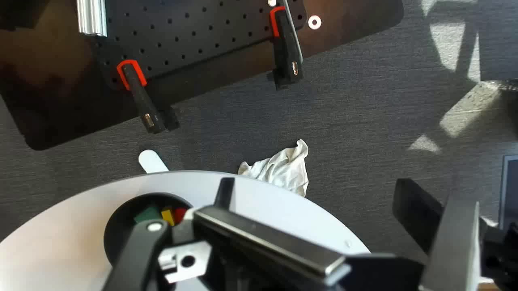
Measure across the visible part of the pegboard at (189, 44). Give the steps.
True size: about 22.2 cm
Opposite edges: (92, 44), (253, 44)
Size in the image = 253 - 92 = 161 px
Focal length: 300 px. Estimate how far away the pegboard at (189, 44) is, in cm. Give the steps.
Depth = focal length * true size / size in the image = 300 * 22.2 / 161 = 41.4 cm
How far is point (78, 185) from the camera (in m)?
1.234
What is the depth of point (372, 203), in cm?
138.9
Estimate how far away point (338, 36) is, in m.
0.449
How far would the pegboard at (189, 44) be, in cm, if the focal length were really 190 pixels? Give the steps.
Depth = focal length * true size / size in the image = 190 * 22.2 / 161 = 26.2 cm
